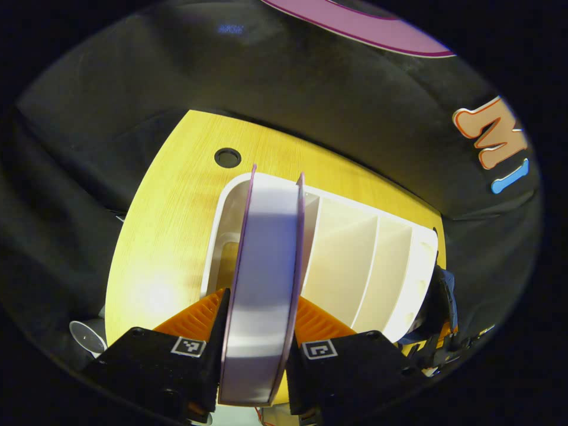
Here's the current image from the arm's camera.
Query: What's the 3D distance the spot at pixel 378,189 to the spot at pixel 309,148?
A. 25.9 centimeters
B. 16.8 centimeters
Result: A. 25.9 centimeters
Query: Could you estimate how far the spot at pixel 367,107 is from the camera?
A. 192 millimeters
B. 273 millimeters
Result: B. 273 millimeters
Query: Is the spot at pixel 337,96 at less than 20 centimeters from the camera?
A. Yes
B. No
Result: B. No
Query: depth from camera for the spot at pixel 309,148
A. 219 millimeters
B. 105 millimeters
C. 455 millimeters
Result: C. 455 millimeters
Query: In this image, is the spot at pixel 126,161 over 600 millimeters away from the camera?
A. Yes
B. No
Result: B. No
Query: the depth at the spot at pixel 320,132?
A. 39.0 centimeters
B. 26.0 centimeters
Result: A. 39.0 centimeters
